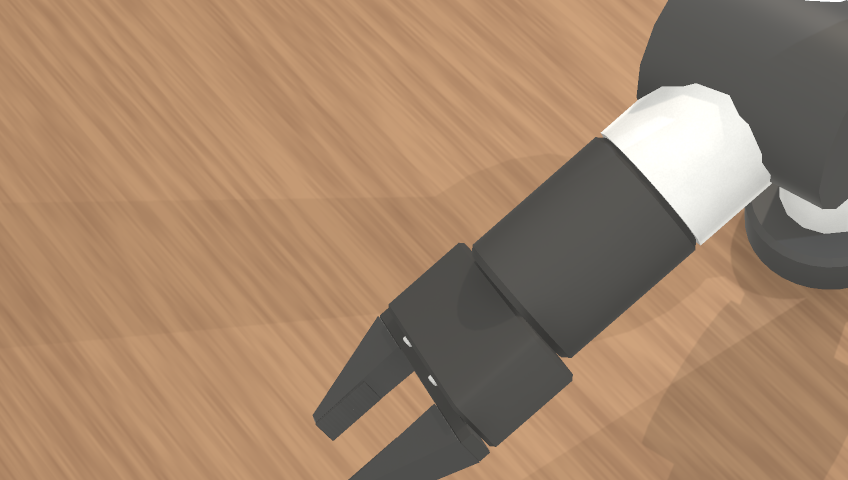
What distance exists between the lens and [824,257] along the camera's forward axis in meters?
1.136

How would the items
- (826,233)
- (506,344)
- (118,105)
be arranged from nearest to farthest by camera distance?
1. (506,344)
2. (826,233)
3. (118,105)

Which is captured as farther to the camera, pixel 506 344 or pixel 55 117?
pixel 55 117

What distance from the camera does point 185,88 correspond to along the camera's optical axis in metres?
1.328

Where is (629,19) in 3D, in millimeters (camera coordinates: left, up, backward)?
(-144, 154, -1300)

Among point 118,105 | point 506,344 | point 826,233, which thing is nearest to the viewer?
point 506,344

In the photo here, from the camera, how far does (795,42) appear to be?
2.360 ft

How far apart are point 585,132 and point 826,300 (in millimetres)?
203

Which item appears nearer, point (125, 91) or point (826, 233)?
point (826, 233)

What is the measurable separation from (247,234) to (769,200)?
0.347 meters

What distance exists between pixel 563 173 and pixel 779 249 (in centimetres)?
42.8

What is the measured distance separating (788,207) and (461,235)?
215 mm

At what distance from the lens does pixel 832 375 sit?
113.2 centimetres

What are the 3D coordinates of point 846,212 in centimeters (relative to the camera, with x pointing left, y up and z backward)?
(-25.5, 1.7, -112.5)

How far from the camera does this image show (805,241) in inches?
45.05

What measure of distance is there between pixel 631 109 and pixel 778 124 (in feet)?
0.212

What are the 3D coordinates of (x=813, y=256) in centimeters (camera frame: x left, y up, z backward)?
(-23.8, -1.0, -113.8)

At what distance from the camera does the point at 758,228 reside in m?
1.157

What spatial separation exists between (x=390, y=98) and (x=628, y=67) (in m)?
0.166

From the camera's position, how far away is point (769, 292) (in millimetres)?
1169

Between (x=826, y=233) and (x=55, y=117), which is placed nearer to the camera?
(x=826, y=233)

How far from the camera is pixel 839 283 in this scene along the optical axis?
1152mm

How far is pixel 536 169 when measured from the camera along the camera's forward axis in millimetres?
1245
